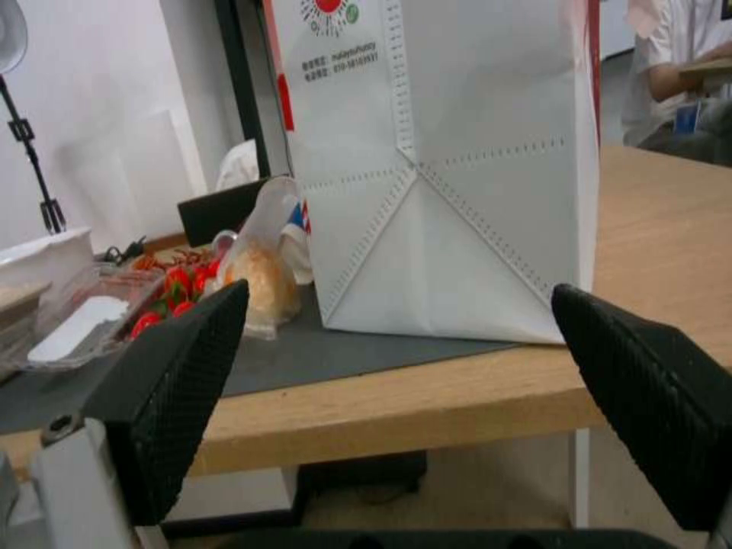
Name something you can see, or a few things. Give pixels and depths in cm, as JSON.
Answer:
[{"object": "bag", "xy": [451, 168], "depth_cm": 22.0}]

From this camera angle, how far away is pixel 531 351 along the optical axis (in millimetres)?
206

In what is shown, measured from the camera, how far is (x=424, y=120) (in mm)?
223

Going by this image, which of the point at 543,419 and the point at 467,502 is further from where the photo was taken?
the point at 467,502

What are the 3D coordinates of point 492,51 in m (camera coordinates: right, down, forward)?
(0.067, -0.089, 0.192)

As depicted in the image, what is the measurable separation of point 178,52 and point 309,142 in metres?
0.720

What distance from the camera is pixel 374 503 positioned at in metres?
1.091

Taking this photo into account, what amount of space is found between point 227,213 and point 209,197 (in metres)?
0.041

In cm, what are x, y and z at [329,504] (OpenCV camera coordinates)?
(-11.0, 51.7, 112.6)

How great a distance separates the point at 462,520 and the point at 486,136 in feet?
3.253

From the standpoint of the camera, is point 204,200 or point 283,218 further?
point 204,200

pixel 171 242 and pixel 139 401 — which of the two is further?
pixel 171 242

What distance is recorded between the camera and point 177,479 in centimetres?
8.0

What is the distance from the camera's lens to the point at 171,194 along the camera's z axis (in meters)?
0.845

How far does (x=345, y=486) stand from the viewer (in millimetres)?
1163

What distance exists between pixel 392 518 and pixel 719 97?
1565 mm

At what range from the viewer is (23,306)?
0.384 meters

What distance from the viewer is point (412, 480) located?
1119 millimetres
